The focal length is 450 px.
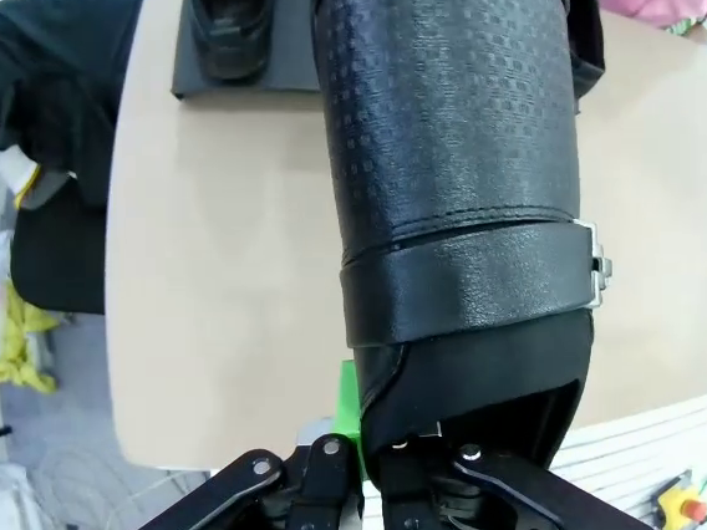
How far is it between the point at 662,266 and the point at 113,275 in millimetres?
669

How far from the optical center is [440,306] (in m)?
0.09

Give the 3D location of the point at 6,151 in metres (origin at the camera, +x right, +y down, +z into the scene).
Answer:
(-0.719, -0.234, 0.720)

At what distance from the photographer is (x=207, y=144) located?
0.46m

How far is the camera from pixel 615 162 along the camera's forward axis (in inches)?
20.27

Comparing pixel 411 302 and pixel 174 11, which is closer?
pixel 411 302

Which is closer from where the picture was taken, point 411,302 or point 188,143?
point 411,302

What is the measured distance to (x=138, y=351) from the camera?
0.42 meters

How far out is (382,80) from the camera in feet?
0.32

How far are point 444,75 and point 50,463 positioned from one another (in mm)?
1684

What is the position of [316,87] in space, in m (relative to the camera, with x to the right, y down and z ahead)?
(-0.036, -0.169, 0.410)

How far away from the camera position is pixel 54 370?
4.024 ft

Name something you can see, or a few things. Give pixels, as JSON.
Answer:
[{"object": "metal buckle", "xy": [598, 264]}]

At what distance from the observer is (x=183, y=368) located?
0.43m

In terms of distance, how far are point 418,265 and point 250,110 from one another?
0.43 meters

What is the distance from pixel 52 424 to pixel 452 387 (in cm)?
159.9

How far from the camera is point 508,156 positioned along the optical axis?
0.298ft

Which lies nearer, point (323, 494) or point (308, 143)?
point (323, 494)
